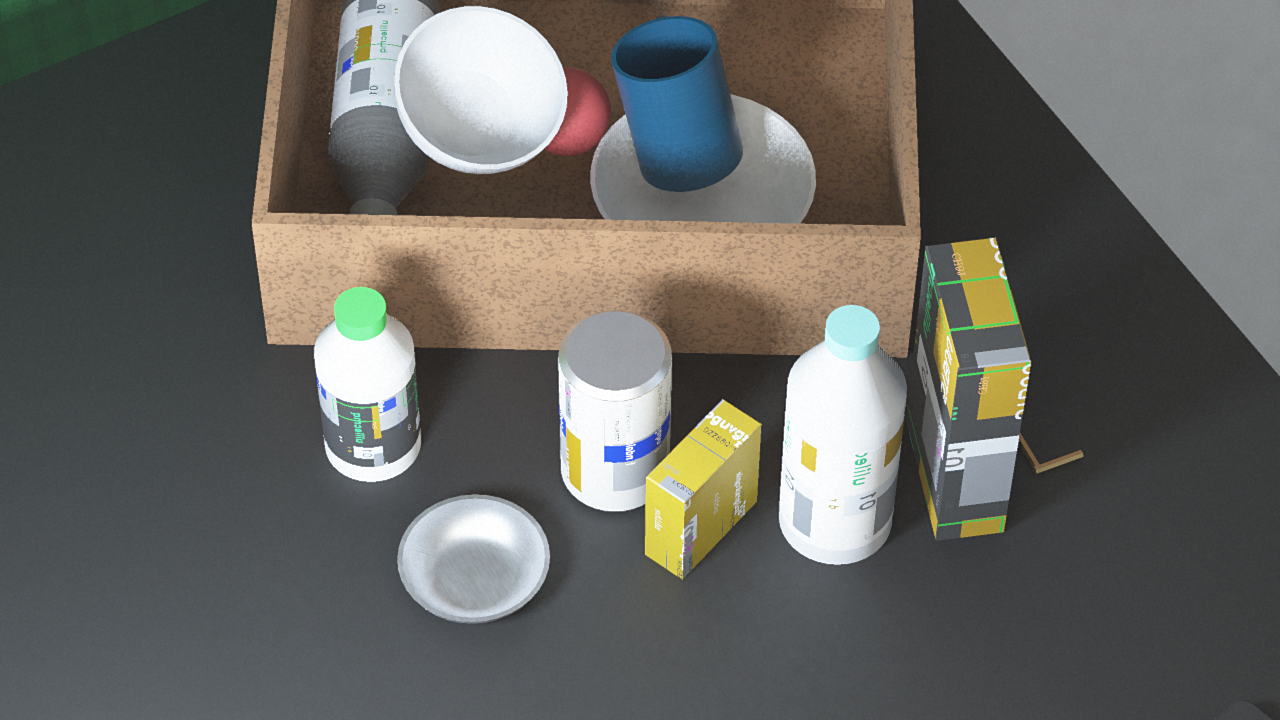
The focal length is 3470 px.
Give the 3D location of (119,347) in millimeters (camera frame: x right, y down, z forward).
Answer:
(-326, -8, 2168)

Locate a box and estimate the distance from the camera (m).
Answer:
(702,489), 2.013 m

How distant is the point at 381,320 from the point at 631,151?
289mm

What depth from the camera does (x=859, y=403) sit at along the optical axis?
1959 millimetres

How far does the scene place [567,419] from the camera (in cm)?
204.0

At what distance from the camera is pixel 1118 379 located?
2.157 metres

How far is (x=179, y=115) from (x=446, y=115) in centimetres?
20.0

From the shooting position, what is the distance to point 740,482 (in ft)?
6.753

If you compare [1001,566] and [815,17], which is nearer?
[1001,566]

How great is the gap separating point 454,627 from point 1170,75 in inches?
53.18

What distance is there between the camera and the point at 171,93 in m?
2.293

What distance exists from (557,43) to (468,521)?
1.293ft

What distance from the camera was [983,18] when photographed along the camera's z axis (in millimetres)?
3223

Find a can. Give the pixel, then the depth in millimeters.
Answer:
(613,407), 2004 millimeters

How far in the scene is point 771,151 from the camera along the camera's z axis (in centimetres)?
223.9

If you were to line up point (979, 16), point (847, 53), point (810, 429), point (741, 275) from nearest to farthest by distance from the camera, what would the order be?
1. point (810, 429)
2. point (741, 275)
3. point (847, 53)
4. point (979, 16)

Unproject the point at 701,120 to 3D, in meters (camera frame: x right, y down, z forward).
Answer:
(0.038, -0.149, 2.162)

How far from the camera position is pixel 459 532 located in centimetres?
207.7

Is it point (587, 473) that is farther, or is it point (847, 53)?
point (847, 53)
